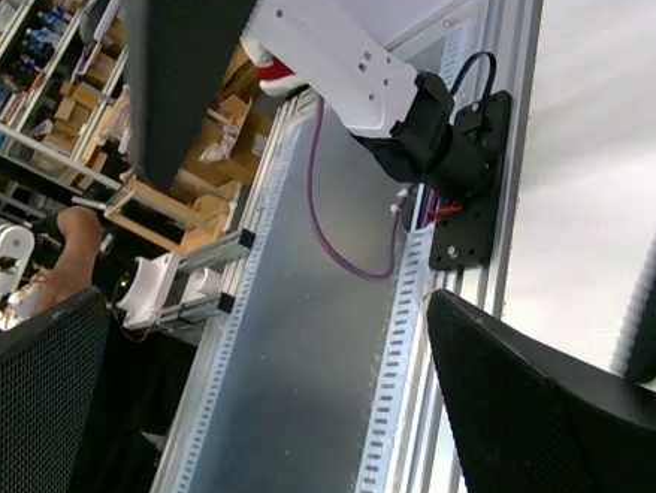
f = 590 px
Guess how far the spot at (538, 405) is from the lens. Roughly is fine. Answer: around 9 cm
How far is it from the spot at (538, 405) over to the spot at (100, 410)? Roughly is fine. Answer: around 117 cm
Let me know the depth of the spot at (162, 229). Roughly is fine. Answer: around 344 cm
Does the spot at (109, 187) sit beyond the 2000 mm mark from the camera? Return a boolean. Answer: true
